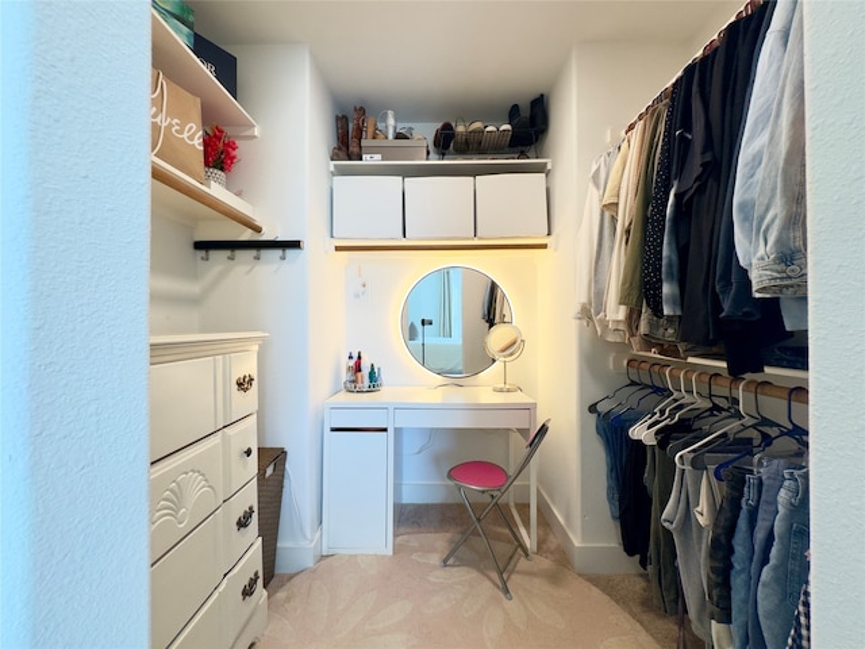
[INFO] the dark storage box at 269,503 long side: 0.61 meters
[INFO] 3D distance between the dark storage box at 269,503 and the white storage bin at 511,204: 1.88 meters
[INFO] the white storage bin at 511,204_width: 0.38 meters
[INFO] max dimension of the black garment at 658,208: 0.71 meters
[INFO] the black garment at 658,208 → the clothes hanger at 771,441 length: 0.76 meters
